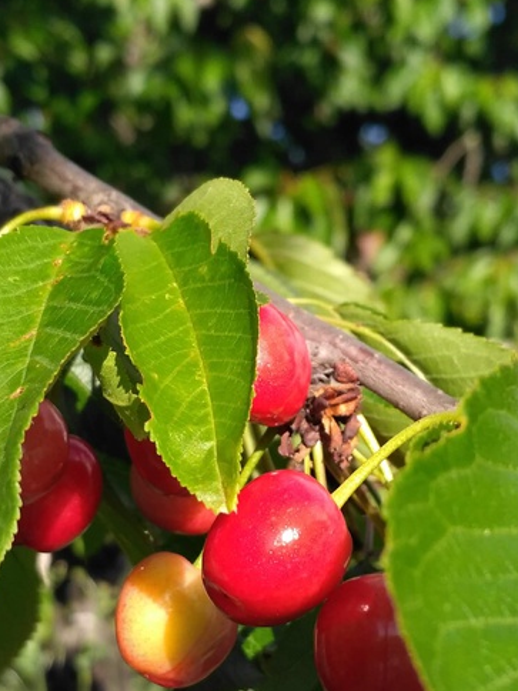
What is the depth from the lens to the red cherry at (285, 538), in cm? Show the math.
Edge pixels: (276, 470), (276, 626)
True size across the line of sight ~ 2.1 cm
Size in pixels = 626 - 470 = 156 px
Focal length ~ 1050 px
Depth = focal length * true size / size in pixels = 1050 * 2.1 / 156 = 14.1 cm
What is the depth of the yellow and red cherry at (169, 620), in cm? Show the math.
Edge pixels: (131, 569), (204, 679)
True size across the line of sight ~ 2.0 cm
Size in pixels = sqrt((204 - 131)**2 + (679 - 569)**2) = 132 px
Depth = focal length * true size / size in pixels = 1050 * 2.0 / 132 = 15.9 cm
